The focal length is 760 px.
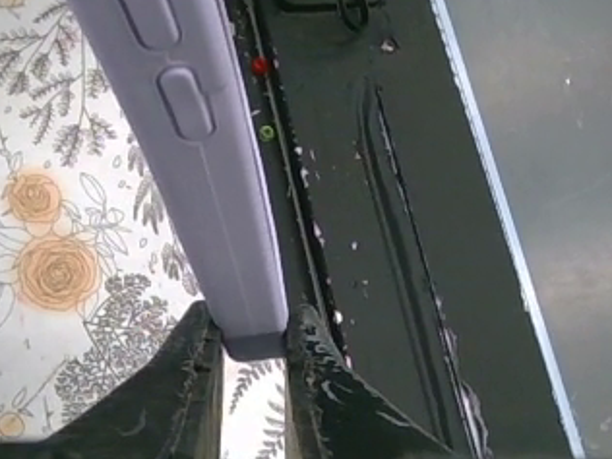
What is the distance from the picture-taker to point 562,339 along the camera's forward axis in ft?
1.503

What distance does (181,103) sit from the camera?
0.269ft

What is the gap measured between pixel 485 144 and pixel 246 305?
0.389 m

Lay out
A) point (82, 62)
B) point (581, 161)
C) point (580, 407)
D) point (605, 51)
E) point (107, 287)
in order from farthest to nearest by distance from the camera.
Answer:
point (605, 51), point (581, 161), point (580, 407), point (82, 62), point (107, 287)

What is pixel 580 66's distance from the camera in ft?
1.747

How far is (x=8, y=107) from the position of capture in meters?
0.397

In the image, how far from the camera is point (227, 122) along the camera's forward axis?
3.39 inches

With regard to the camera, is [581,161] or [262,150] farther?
[581,161]

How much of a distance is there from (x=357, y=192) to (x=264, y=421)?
0.469ft

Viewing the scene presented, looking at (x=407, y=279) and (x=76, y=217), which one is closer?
(x=76, y=217)

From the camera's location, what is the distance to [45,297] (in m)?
0.372

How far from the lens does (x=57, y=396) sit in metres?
0.360

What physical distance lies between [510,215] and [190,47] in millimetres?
422

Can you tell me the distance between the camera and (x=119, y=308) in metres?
0.382

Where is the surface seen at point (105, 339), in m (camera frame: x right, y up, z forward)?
(-0.101, -0.056, 0.375)

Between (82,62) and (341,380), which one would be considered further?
(82,62)

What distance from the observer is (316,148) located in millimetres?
448

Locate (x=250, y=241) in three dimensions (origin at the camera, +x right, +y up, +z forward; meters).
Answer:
(-0.008, -0.002, 0.107)

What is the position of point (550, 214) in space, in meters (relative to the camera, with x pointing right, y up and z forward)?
(0.154, 0.010, 0.485)

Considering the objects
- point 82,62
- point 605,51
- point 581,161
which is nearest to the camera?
point 82,62

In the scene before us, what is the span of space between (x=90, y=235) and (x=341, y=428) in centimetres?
32.5

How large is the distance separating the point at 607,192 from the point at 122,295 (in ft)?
1.048

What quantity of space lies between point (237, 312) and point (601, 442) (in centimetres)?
38.3
